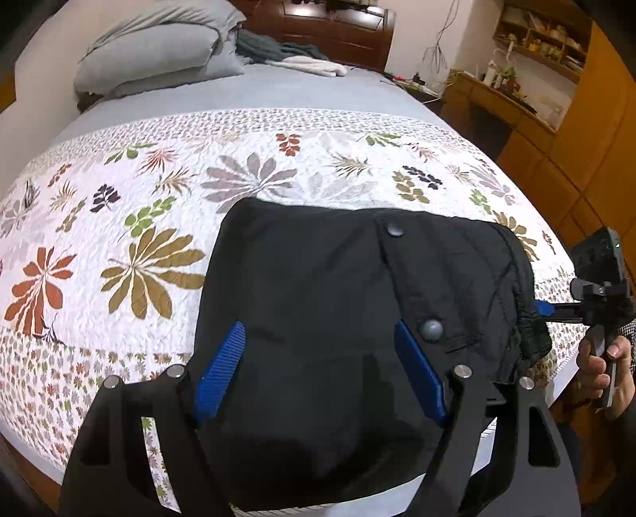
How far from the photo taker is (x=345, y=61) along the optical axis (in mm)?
1322

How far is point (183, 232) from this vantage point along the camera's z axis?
0.902 ft

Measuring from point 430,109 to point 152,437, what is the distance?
2.202 m

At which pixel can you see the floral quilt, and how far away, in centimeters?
(119, 222), 25.7 centimeters

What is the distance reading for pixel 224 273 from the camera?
188 millimetres

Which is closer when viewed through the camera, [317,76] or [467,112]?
[317,76]

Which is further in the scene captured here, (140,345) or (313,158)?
(313,158)

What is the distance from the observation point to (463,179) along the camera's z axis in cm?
45.2

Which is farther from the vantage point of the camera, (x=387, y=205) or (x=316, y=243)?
(x=387, y=205)

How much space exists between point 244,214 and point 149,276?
130mm

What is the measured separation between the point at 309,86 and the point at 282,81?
0.408 ft

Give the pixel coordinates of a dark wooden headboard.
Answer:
(326, 23)

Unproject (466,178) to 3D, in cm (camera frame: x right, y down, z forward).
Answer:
(33.7, -19.0, 46.0)

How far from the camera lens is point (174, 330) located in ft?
0.608

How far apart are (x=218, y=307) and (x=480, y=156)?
0.825 meters

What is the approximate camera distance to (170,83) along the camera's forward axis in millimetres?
666

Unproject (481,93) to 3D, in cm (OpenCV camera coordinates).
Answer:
(134.8, -139.4, 131.2)

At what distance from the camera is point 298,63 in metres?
0.933

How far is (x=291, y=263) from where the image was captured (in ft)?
0.631
